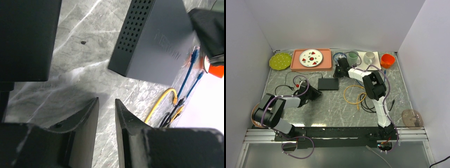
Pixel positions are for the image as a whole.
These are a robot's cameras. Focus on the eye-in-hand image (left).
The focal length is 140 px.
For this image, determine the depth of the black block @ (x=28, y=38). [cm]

5.1

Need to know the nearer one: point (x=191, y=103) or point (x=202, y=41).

point (x=202, y=41)

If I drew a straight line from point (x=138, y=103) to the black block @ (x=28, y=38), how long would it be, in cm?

21.1

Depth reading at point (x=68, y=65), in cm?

11.0

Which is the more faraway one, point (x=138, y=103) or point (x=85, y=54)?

point (x=138, y=103)

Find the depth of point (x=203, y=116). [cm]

66.1

